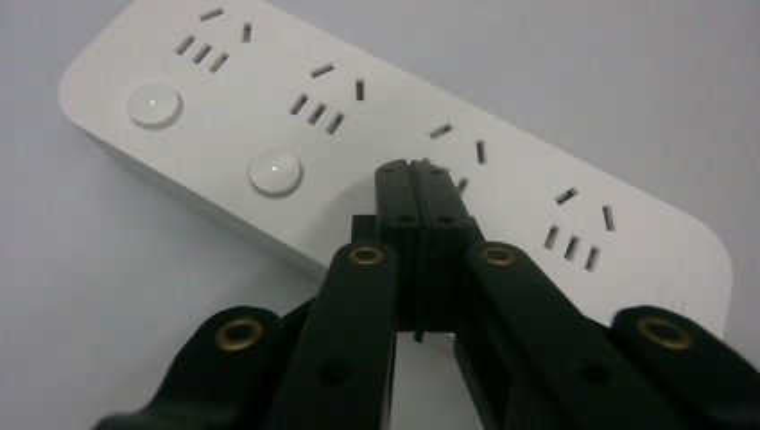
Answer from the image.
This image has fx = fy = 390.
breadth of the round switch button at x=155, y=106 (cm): 1.5
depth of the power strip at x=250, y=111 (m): 0.117
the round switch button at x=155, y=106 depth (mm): 113
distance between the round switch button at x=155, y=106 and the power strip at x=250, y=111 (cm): 2.7
